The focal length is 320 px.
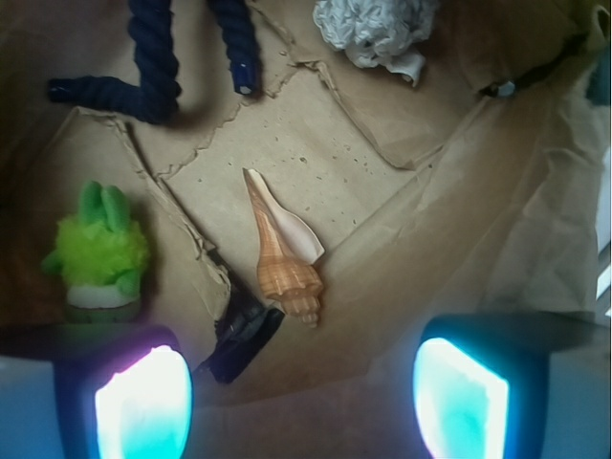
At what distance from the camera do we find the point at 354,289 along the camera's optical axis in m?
0.17

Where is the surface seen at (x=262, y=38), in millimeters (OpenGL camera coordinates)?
(-16, 113, -178)

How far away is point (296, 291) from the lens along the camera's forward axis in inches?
5.84

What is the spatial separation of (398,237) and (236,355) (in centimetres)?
10.7

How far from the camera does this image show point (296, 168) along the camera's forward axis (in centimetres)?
18.1

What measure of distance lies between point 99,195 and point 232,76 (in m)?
0.09

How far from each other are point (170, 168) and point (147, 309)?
82 millimetres

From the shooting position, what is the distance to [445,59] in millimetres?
166

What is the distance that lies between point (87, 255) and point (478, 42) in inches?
8.70

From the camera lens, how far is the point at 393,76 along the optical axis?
16.7cm

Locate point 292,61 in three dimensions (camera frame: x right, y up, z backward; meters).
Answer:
(0.001, 0.098, -0.177)

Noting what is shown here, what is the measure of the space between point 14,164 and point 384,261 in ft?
0.75

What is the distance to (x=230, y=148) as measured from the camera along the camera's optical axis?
183 millimetres

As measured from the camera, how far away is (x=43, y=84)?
0.17 metres

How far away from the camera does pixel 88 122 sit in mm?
180

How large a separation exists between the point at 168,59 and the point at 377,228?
0.13 meters

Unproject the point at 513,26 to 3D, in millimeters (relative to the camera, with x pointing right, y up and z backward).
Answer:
(96, 90, -124)

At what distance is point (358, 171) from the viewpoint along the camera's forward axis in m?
0.18
